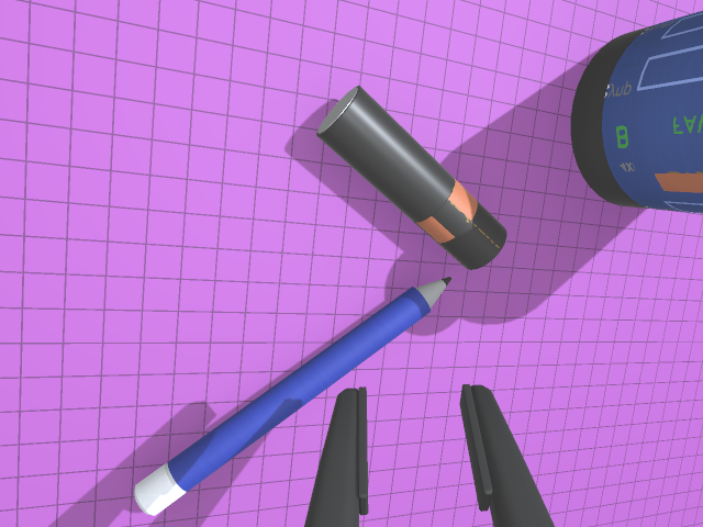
Q: The pen located at (283, 399) left of the gripper? (Y/N)
A: Y
Q: Estimate the left/right move needed to align the gripper with the spot at (698, 4). Measure in m.
A: 0.119 to the right
Q: gap between jaw tips and the spot at (29, 447), in m? Just the number.
A: 0.105
Q: How far apart are the jaw tips and the battery located at (411, 179), in m? Just the number.
A: 0.061
Q: What is the remaining forward travel for the fingers to reach the pen located at (283, 399), in m? Just the number.
A: 0.023
Q: What's the camera depth reading for the spot at (698, 4), in m? Just the number.
A: 0.199
